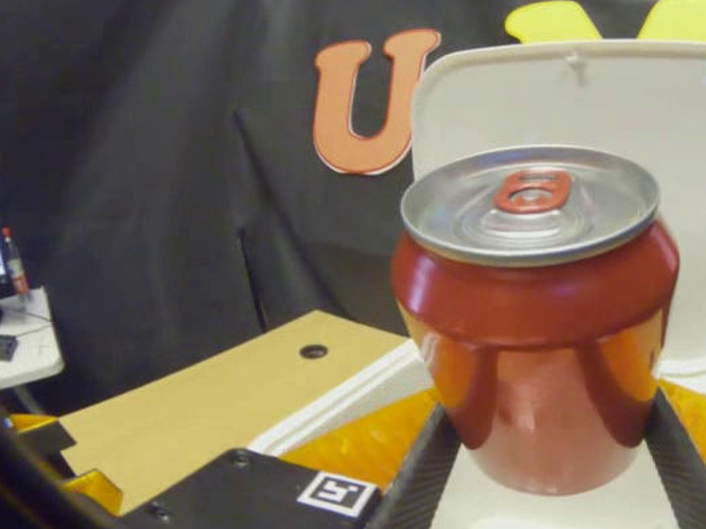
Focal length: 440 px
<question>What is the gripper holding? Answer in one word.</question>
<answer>Can</answer>
<question>Compared with the spot at 483,87, is the spot at 610,8 closer to the camera?</question>
<answer>No</answer>
<question>What's the front-to-back distance from the spot at 621,400 to the spot at 662,22, relative to the camera, in inches?</question>
<answer>10.5 inches</answer>
<question>is the camera less than 5 inches away from the red pop can @ 538,317</question>
<answer>Yes</answer>
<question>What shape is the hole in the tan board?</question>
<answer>The hole in the tan board is round.</answer>
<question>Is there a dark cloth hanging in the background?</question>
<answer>Yes, a dark cloth hangs in the background.</answer>
<question>What's the distance to the spot at 495,364 from the camera position, in inches?</question>
<answer>3.2 inches</answer>
